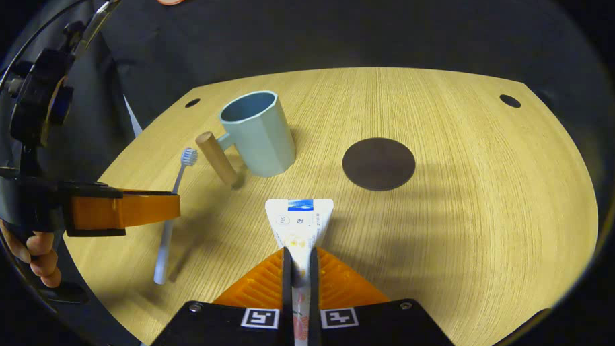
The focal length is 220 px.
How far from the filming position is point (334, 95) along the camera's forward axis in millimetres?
465

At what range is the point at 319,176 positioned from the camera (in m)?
0.321

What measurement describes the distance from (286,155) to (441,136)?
0.272 meters

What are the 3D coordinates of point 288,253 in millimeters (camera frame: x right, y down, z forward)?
(-12, 63, 137)

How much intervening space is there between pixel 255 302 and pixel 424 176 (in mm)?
284

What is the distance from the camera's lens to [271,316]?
6.8cm

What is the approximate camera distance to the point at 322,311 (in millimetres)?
74

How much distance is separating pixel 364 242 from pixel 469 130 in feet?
1.008

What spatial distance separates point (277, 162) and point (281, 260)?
0.714ft

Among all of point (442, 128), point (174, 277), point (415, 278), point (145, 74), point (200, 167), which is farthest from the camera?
point (145, 74)

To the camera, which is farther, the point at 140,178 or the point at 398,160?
the point at 140,178

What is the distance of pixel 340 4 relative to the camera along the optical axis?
1.178 ft

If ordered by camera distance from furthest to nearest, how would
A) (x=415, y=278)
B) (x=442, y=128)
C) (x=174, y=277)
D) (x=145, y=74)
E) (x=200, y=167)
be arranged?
(x=145, y=74), (x=200, y=167), (x=442, y=128), (x=174, y=277), (x=415, y=278)

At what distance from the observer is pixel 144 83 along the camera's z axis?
22.05 inches

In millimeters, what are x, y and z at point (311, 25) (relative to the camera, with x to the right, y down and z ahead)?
(16, -441, 440)

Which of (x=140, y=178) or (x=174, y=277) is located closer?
(x=174, y=277)

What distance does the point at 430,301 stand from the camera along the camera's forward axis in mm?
165

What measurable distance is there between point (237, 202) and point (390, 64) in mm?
560

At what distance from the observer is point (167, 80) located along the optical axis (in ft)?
2.055

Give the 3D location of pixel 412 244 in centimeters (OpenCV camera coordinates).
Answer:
(12.6, 9.8, 22.1)

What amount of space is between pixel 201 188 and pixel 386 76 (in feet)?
1.742

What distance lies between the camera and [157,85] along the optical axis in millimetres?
605

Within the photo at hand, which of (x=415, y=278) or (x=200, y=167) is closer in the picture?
(x=415, y=278)
